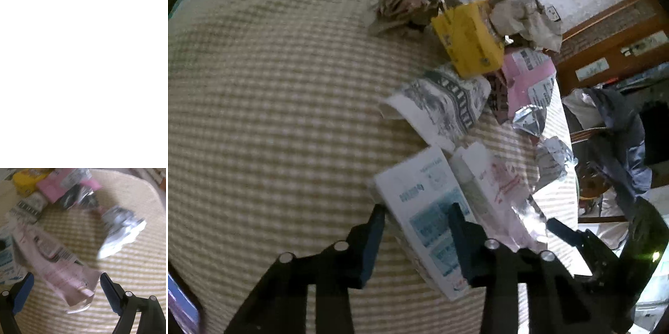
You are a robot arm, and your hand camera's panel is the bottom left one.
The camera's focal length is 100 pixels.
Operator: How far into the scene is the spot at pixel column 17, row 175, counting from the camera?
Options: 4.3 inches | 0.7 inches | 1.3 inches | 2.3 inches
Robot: 4.3 inches
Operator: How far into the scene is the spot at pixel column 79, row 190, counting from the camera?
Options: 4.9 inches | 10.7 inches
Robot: 4.9 inches
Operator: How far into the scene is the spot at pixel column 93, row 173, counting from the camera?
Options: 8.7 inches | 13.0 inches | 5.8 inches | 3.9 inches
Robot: 8.7 inches
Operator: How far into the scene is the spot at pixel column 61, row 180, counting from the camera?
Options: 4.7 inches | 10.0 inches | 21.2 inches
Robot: 4.7 inches
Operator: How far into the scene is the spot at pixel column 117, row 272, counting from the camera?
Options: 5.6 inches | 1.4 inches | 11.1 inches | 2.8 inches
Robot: 5.6 inches
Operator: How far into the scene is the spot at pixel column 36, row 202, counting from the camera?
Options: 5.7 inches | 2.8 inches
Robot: 5.7 inches
